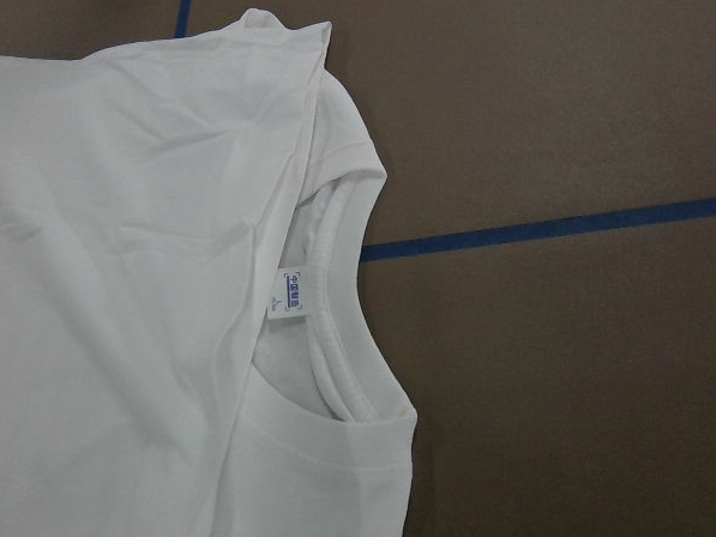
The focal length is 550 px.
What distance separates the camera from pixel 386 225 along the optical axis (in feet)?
1.050

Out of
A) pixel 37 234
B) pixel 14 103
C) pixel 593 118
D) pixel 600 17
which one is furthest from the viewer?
pixel 14 103

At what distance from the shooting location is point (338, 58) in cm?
39.0

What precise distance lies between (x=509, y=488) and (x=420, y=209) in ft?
0.503

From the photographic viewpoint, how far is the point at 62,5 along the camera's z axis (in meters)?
0.518

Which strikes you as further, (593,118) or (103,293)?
(103,293)

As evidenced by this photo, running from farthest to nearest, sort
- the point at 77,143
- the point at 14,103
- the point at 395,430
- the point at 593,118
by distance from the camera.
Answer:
the point at 14,103 > the point at 77,143 > the point at 593,118 > the point at 395,430

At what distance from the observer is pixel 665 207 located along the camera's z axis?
278 mm

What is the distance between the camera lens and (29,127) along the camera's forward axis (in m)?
0.445

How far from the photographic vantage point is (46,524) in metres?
0.297

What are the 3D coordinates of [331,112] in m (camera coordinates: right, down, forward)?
(-0.017, -0.103, 0.365)

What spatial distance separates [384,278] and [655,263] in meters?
0.136

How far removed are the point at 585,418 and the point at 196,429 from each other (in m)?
0.194

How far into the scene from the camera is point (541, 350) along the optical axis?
0.266 meters

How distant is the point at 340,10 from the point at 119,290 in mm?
252

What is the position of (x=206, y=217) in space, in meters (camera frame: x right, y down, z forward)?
(-0.097, -0.033, 0.358)

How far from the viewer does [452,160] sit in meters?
0.325

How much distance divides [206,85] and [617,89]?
28.1 centimetres

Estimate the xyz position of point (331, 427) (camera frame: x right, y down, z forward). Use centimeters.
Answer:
(-1.3, 7.9, 27.6)

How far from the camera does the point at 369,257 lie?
31.4 centimetres

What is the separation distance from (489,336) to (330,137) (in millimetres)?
166

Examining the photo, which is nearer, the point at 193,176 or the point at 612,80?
the point at 612,80
